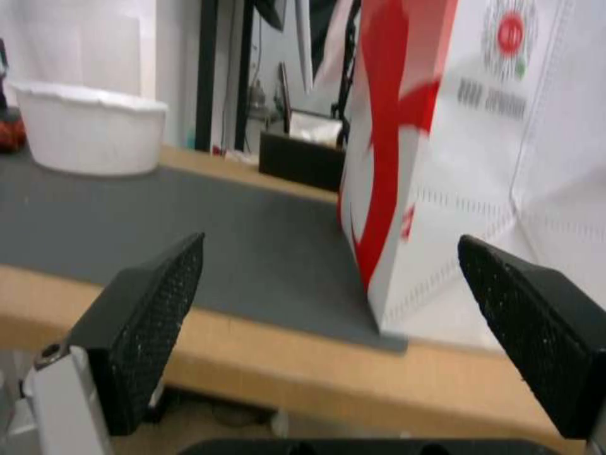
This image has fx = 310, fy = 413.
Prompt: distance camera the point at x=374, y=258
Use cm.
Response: 28.1 cm

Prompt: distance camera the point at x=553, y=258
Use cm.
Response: 24.7 cm

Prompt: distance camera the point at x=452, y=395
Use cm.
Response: 21.2 cm

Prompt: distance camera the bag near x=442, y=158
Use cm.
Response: 22.5 cm

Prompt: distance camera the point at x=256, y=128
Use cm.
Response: 184.1 cm

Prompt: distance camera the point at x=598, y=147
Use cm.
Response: 22.6 cm

